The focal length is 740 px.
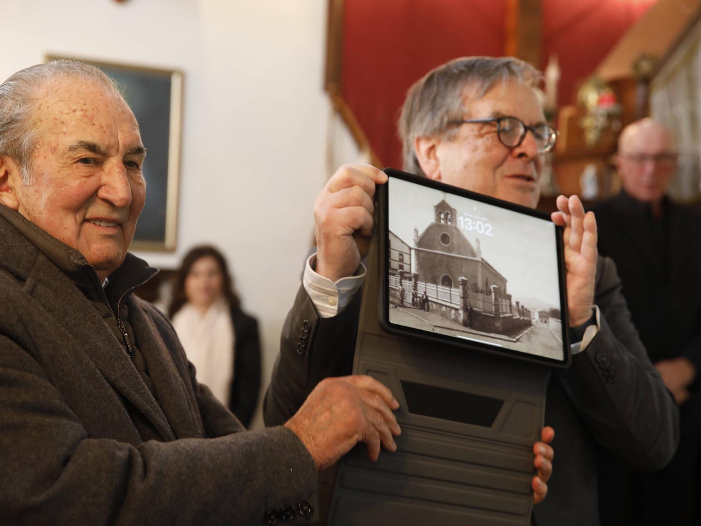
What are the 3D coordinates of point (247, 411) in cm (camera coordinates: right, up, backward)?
(-58, -83, -416)

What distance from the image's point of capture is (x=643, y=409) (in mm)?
1617

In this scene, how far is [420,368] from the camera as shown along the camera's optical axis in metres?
1.30

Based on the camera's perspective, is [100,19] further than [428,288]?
Yes

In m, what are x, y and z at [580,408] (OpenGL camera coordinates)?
(0.50, -0.32, -1.61)

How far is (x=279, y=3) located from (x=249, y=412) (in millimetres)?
2634

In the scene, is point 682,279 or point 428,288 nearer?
point 428,288

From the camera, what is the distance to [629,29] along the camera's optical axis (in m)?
5.63

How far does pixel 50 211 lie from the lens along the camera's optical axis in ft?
4.18

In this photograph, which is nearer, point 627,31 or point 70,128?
point 70,128

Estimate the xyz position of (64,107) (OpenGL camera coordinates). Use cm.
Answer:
(-49, 27, -128)

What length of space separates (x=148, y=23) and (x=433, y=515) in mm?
4040

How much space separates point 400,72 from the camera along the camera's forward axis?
516 cm

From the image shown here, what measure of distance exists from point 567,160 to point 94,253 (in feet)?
13.8

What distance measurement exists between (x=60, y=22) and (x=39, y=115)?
349cm

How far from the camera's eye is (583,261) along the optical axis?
1.52 m

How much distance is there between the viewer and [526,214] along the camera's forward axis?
59.4 inches

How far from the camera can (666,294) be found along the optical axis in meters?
3.08

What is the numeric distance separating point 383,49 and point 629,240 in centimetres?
262

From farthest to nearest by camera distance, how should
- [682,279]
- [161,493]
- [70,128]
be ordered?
[682,279], [70,128], [161,493]

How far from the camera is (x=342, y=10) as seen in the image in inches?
196

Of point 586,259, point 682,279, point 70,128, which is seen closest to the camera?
point 70,128

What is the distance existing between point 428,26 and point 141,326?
4.42 metres
